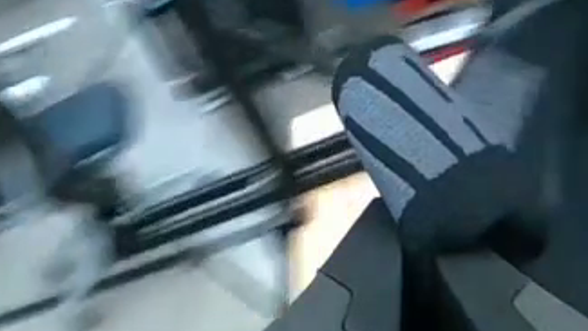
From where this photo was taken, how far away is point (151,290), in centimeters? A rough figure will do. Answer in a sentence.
In camera coordinates, point (151,290) has a depth of 196 centimeters.
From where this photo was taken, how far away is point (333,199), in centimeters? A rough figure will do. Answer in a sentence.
In camera coordinates, point (333,199) has a depth of 71 centimeters.
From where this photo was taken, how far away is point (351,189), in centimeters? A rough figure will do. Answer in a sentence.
In camera coordinates, point (351,189) has a depth of 71 centimeters.
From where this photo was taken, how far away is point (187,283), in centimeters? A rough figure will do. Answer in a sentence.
In camera coordinates, point (187,283) has a depth of 191 centimeters.
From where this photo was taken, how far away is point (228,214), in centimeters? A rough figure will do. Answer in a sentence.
In camera coordinates, point (228,214) has a depth of 77 centimeters.
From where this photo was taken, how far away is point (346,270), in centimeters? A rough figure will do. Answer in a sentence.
In camera coordinates, point (346,270) has a depth of 8 centimeters.
